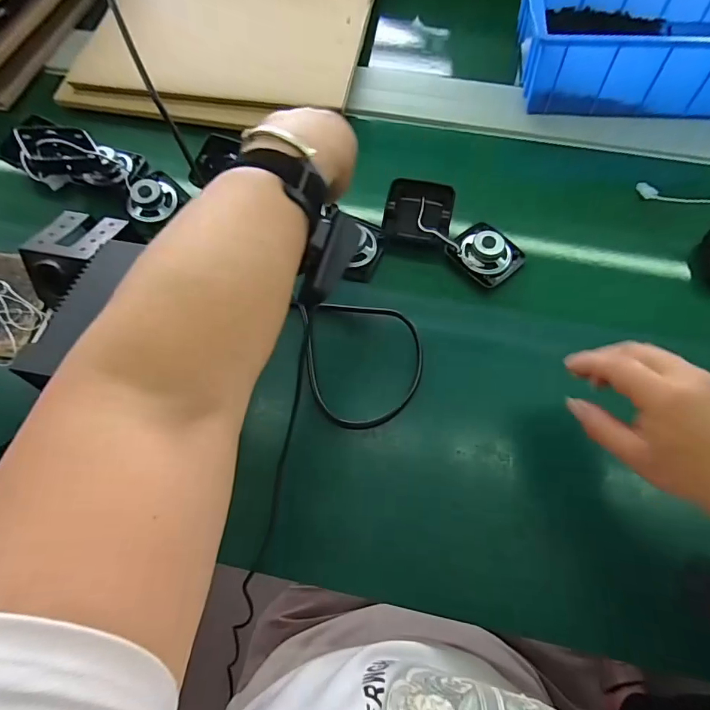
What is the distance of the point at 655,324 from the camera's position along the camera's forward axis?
0.42 metres

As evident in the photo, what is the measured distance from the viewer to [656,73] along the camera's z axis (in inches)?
19.08

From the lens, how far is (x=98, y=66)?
626 mm

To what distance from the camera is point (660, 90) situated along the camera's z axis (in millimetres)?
499

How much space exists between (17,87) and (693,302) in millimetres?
876

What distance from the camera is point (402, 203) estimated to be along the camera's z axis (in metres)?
0.48

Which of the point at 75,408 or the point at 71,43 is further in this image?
the point at 71,43

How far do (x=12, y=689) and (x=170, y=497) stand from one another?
0.287ft

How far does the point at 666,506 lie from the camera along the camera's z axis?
0.33m

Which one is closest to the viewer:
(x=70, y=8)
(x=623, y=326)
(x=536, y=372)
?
(x=623, y=326)

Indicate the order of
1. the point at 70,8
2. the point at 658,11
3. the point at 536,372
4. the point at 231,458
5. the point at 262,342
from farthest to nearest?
the point at 70,8
the point at 658,11
the point at 536,372
the point at 262,342
the point at 231,458

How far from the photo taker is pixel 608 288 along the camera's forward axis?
436 millimetres

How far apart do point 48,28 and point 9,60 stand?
8.2 cm

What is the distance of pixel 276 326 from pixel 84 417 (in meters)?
0.12

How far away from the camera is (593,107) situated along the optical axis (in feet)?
1.74

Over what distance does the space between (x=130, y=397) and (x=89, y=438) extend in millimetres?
22

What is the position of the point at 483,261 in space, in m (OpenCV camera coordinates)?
(0.139, -0.096, 0.449)

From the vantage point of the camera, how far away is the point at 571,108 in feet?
1.75

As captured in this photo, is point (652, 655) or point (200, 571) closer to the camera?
point (200, 571)

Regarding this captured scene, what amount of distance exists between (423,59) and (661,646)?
2.426ft

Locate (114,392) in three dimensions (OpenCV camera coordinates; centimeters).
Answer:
(-10.0, 1.7, 18.2)

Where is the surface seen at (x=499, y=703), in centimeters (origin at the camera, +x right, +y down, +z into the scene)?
(9.2, 22.3, 23.4)

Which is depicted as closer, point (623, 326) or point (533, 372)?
point (623, 326)
